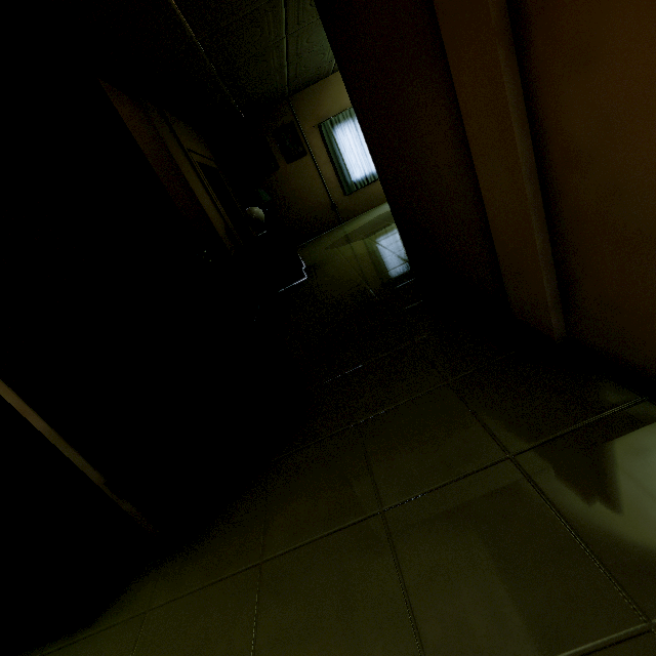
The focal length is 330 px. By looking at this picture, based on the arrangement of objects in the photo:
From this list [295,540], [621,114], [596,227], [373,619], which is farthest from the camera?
[295,540]

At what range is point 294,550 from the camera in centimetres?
122

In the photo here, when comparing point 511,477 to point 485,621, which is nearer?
point 485,621

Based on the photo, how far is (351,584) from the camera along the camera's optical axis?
1.04 m

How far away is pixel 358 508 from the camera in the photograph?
125cm

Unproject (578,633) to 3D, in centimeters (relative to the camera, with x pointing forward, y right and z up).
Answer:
(74, 57, -69)

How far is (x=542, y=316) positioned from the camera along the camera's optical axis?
1.43 metres

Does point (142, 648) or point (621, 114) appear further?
point (142, 648)

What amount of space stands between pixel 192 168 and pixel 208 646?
16.5 ft

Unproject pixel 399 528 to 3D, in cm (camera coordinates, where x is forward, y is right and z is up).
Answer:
(112, 24, -69)

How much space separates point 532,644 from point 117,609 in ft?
4.99

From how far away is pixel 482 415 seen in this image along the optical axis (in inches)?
54.0

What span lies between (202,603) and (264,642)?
1.10 ft

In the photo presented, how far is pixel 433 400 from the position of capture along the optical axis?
1572 mm

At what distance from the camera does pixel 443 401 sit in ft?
5.04

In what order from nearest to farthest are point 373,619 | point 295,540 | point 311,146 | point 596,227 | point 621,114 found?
point 621,114
point 373,619
point 596,227
point 295,540
point 311,146

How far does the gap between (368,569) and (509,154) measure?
1.49 m

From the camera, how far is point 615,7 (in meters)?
0.71

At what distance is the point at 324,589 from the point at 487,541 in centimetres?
54

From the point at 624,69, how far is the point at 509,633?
135 cm

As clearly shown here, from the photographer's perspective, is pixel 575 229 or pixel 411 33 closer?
pixel 575 229

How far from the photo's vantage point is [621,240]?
957mm

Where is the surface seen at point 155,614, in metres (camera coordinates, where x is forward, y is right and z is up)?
(1.25, -0.66, -1.09)
